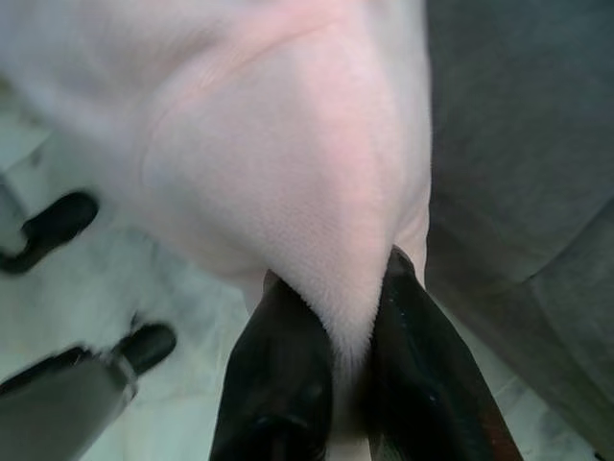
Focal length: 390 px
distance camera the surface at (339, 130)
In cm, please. 6cm.
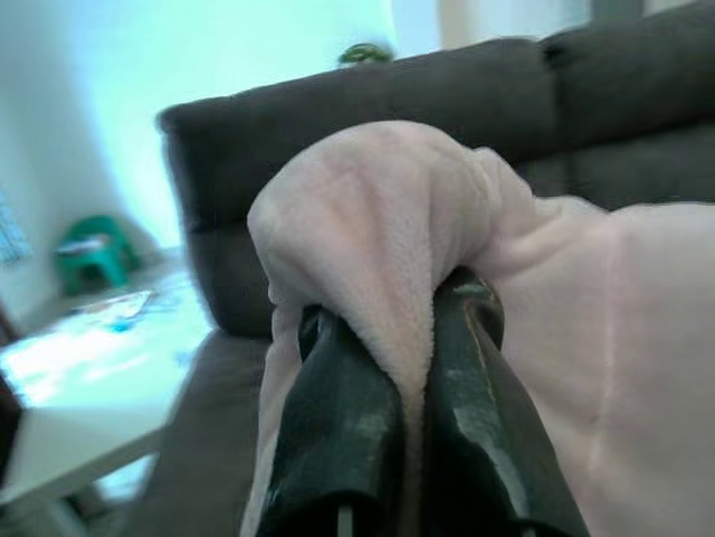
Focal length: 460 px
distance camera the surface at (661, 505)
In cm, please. 9cm.
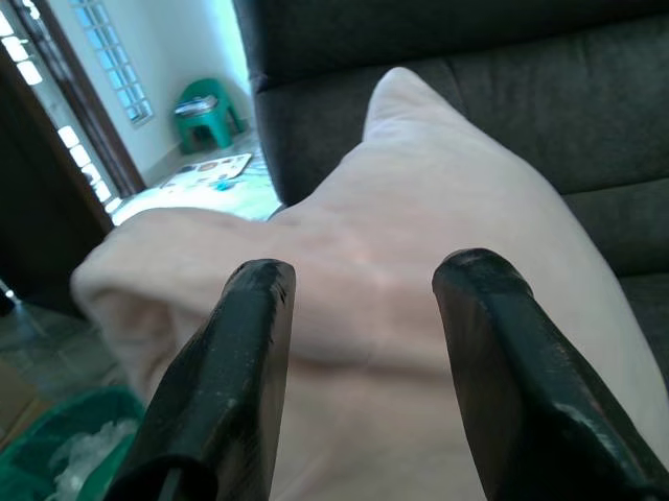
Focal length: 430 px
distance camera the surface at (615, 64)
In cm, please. 50cm.
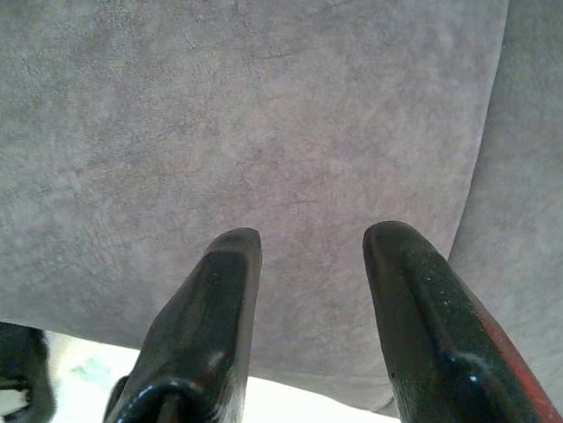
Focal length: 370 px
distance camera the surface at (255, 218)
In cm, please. 22cm.
